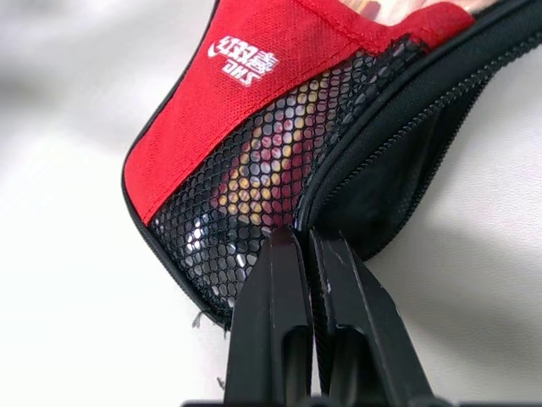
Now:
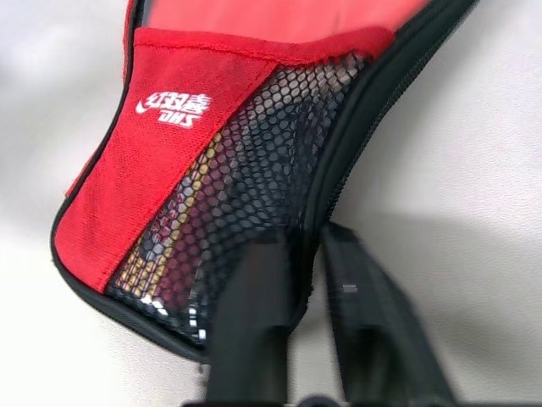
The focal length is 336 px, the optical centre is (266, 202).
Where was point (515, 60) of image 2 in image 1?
out of view
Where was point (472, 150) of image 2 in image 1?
out of view
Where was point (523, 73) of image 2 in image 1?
out of view
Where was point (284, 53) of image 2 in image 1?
moved
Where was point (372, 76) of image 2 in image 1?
moved
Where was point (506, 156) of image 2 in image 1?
out of view
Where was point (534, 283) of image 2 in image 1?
out of view
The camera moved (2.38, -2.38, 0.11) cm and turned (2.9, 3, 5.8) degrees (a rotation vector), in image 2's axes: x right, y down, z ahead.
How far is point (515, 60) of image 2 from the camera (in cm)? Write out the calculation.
Match in image 1: out of view, so can't triangulate
Depth ≈ 12.5 cm
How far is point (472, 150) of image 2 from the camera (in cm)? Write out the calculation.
Match in image 1: out of view, so can't triangulate
Depth ≈ 12.0 cm
